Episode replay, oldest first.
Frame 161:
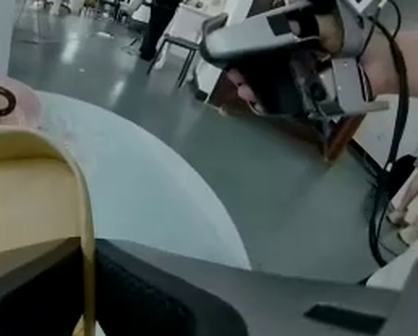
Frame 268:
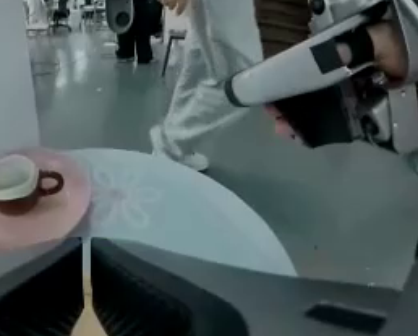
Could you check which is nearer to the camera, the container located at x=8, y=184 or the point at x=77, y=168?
the container located at x=8, y=184
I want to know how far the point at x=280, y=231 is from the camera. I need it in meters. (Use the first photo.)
1.57 meters
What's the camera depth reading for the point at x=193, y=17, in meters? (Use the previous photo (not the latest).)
2.33 meters
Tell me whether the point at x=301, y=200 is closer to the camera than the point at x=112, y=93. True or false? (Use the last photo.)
true
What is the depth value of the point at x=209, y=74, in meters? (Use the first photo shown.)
2.22 meters
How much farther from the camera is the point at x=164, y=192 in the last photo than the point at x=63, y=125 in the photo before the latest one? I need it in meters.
0.11 meters
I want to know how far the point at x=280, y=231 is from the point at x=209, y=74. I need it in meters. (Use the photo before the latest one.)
1.41 meters
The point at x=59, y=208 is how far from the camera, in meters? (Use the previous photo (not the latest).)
0.11 meters
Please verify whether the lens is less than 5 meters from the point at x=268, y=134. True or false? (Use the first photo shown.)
true
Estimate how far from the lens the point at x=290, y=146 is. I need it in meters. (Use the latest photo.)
1.87 meters
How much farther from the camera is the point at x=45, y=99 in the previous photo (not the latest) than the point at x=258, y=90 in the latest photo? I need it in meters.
0.21 meters
